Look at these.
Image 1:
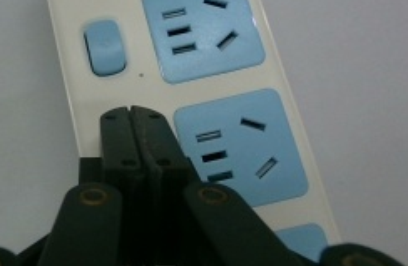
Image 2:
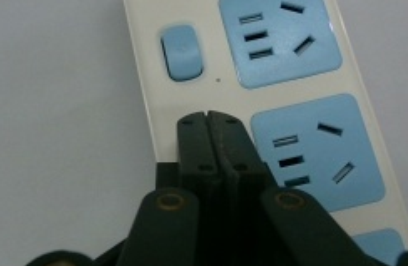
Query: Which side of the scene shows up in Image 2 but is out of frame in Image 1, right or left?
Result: Left.
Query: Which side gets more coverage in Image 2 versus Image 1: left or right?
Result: Left.
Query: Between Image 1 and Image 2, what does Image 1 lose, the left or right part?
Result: Left.
